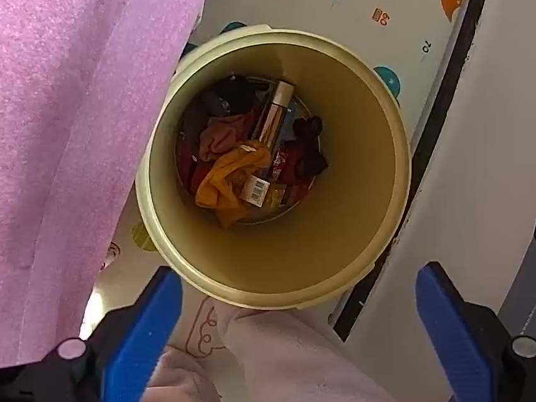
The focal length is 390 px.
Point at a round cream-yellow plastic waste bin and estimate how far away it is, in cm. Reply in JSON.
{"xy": [348, 255], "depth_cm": 43.8}
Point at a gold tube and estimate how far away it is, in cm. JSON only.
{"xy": [274, 113], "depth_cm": 56.6}
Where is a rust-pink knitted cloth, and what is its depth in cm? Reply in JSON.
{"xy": [217, 143], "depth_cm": 51.2}
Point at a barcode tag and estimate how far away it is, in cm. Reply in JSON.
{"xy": [255, 190], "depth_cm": 51.2}
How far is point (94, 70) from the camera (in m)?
0.165
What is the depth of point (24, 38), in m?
0.108
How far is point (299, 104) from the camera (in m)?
0.614
